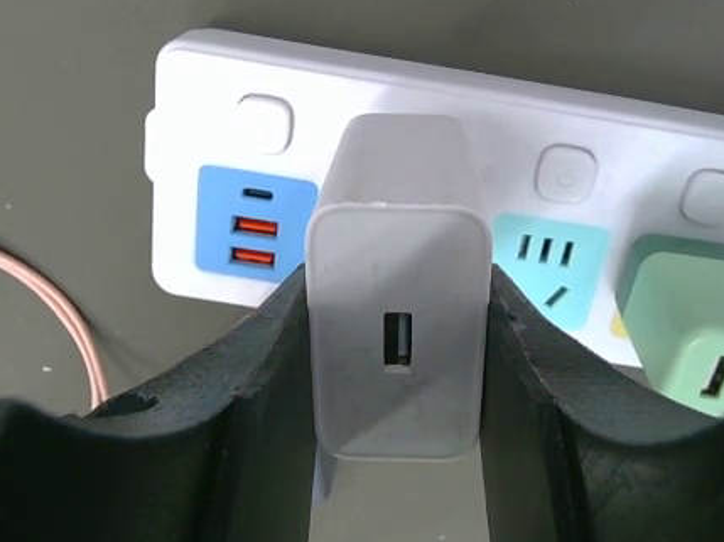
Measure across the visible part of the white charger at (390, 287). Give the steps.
Physical span ≈ 3.1 cm
Edges: (307, 287), (488, 287)
Apparent span = 488 - 307 = 181 px
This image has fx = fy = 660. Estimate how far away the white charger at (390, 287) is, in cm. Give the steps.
Depth = focal length · physical span / apparent span = 660 · 3.1 / 181 = 11.3 cm
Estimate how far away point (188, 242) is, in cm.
19.5
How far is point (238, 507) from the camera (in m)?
0.069
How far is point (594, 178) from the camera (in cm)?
18.1
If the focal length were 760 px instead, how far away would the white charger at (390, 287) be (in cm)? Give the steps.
Depth = focal length · physical span / apparent span = 760 · 3.1 / 181 = 13.0 cm
